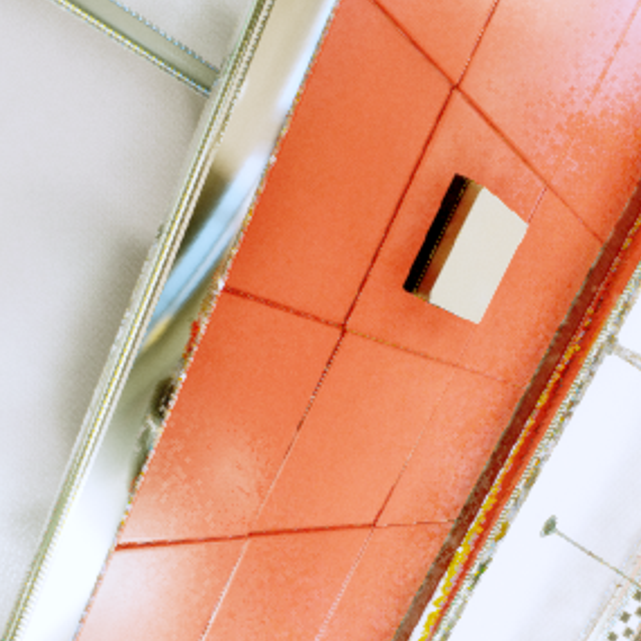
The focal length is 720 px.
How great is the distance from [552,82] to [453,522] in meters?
1.81

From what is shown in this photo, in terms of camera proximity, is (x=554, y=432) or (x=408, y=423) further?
(x=554, y=432)

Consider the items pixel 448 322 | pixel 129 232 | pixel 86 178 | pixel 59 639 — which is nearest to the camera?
pixel 86 178

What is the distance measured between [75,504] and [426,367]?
4.30ft

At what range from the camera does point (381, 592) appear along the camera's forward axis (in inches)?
112

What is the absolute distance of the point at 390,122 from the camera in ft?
6.01

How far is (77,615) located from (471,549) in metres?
1.97

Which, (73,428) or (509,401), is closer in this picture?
(73,428)

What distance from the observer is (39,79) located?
114 centimetres

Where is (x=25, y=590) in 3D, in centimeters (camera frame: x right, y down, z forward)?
(-54, 51, 134)

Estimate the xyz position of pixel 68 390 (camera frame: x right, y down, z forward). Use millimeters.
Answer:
(-437, 137, 1349)

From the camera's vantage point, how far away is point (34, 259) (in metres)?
1.23

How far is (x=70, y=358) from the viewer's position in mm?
1329

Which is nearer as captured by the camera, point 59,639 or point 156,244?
point 156,244

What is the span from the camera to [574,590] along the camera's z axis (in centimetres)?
432

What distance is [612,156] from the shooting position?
2681 mm

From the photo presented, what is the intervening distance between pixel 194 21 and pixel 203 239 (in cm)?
32

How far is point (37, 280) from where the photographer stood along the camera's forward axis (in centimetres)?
124

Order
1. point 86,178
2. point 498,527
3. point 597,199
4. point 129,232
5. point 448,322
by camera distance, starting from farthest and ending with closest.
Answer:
point 498,527 > point 597,199 > point 448,322 > point 129,232 > point 86,178

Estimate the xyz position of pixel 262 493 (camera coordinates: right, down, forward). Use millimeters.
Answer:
(-161, 502, 2035)

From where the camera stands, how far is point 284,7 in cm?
125

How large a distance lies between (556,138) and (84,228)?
162cm

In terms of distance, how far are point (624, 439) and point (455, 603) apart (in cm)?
173
